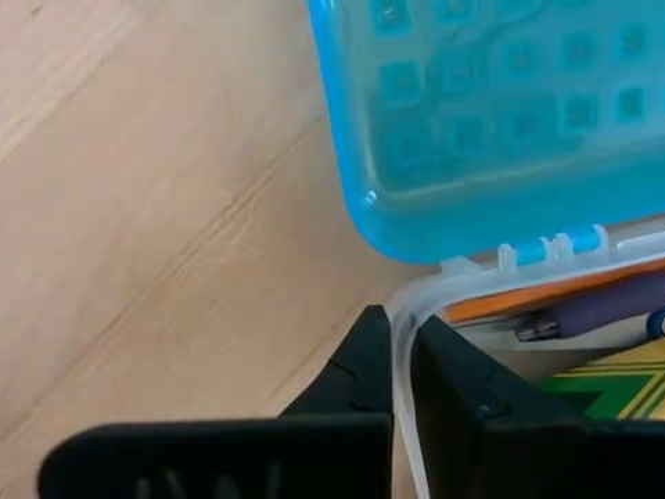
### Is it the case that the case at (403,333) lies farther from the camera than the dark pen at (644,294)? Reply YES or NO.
NO

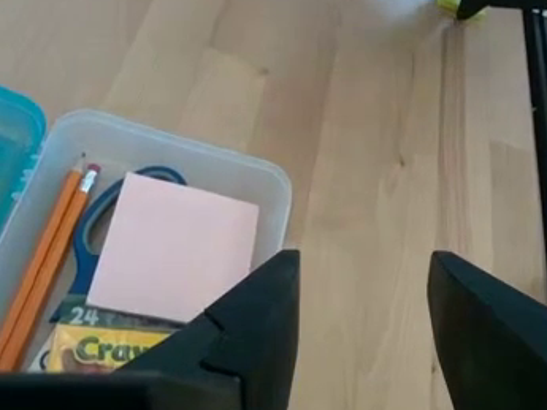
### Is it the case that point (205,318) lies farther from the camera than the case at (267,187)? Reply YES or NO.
NO

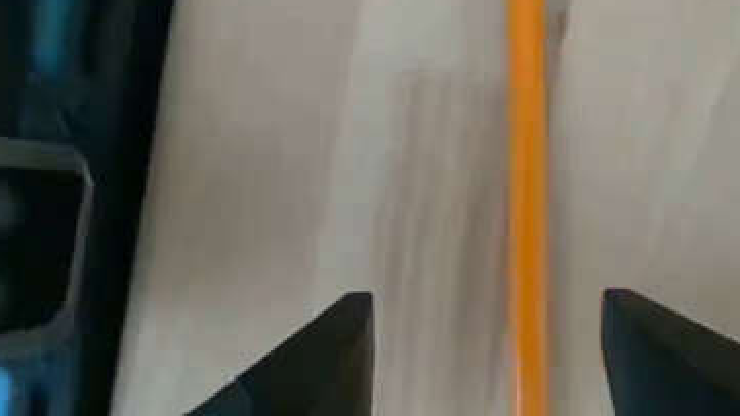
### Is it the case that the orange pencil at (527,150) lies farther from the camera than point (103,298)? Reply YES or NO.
NO

